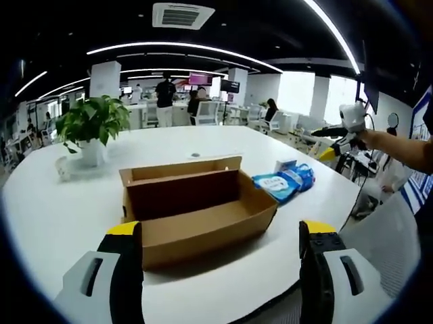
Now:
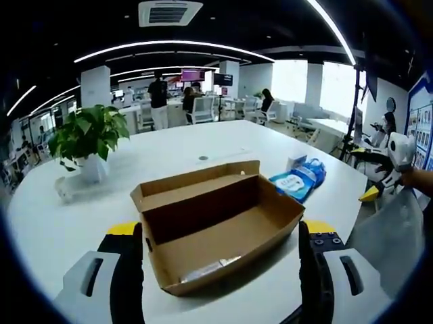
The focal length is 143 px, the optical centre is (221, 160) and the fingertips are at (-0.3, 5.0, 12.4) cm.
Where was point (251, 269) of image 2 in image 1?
[225, 255]
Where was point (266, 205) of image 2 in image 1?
[243, 198]
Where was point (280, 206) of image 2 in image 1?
[255, 198]
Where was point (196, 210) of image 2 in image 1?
[176, 193]
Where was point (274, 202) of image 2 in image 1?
[249, 195]
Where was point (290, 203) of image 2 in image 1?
[264, 196]
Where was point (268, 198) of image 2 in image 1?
[245, 191]
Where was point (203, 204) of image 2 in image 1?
[184, 190]
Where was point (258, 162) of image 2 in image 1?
[240, 158]
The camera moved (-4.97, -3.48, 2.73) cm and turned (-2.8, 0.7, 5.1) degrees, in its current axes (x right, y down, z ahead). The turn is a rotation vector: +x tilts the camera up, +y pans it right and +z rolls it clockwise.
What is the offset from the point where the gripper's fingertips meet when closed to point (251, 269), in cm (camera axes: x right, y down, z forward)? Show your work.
In image 1: (225, 255)
Lens distortion: too large to triangulate
Estimated depth ≈ 21.3 cm
Right of the camera ≈ 5.7 cm
Down from the camera ≈ 21.1 cm
Offset = (right, down, depth) − fingertips = (5.7, 21.1, 21.3) − (-0.3, 5.0, 12.4) = (6.0, 16.1, 8.9) cm
Would the fingertips close on that exact spot? no
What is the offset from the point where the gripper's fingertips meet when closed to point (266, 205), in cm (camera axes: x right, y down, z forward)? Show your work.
In image 1: (243, 198)
Lens distortion: too large to triangulate
Estimated depth ≈ 34.6 cm
Right of the camera ≈ 11.5 cm
Down from the camera ≈ 11.6 cm
Offset = (right, down, depth) − fingertips = (11.5, 11.6, 34.6) − (-0.3, 5.0, 12.4) = (11.8, 6.6, 22.2) cm
Would the fingertips close on that exact spot? no
